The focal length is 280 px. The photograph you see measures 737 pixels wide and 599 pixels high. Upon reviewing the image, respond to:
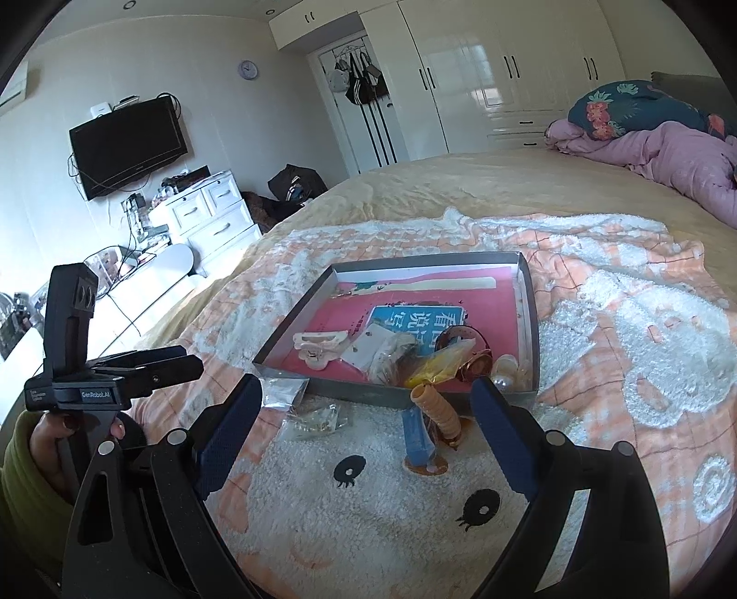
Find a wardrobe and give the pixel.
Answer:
(484,69)

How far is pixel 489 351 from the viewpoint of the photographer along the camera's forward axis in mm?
246

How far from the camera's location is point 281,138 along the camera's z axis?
2.328 meters

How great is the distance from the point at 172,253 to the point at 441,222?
1318 mm

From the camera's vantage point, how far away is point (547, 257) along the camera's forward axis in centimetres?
33.4

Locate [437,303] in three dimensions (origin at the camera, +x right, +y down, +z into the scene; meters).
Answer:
(0.092, 0.000, 0.360)

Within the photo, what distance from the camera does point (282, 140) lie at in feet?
7.675

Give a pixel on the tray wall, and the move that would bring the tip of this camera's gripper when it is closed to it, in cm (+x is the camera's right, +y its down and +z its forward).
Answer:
(349,392), offset (-1.7, 5.0, 13.6)

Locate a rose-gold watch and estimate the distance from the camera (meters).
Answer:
(474, 360), 0.239 meters

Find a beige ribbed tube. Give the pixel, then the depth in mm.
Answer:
(439, 409), 190 mm

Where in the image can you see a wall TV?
(129, 143)

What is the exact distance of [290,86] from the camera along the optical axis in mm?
2334

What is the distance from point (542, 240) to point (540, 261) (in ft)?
0.260

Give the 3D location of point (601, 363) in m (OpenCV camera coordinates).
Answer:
(0.224, 0.058, 0.195)

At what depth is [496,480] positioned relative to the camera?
166mm

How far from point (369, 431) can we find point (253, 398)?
16.8 centimetres

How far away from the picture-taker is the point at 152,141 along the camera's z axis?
1.159 metres

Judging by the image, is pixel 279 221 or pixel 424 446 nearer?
pixel 424 446

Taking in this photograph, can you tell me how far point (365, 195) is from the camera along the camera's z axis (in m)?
1.063

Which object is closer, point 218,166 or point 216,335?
point 216,335

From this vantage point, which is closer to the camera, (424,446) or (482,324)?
(424,446)

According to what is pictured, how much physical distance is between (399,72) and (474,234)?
8.218ft
